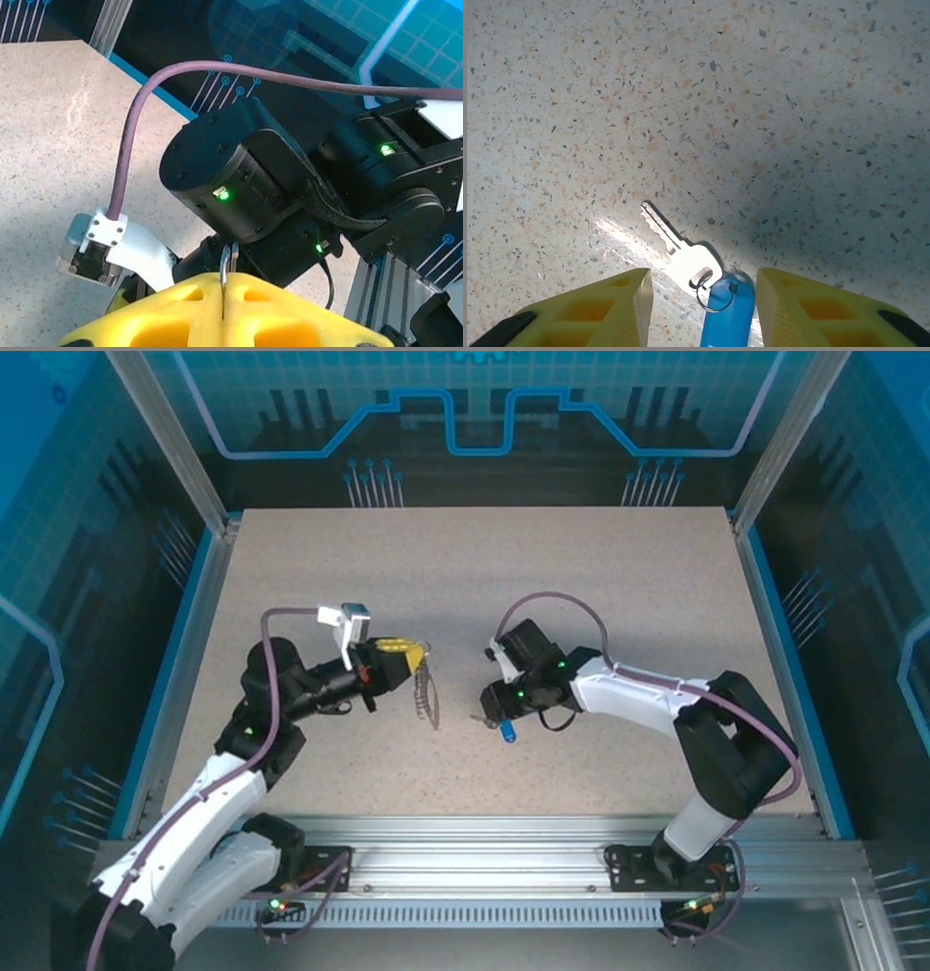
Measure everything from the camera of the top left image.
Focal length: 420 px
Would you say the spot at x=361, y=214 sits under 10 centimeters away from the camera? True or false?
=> False.
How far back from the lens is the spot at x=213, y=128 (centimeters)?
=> 23.6
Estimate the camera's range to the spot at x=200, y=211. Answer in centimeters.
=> 22.9
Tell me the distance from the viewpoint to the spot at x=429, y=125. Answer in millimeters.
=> 267
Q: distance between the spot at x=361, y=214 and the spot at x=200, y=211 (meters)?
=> 0.094
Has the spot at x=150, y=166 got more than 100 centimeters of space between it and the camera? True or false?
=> False.
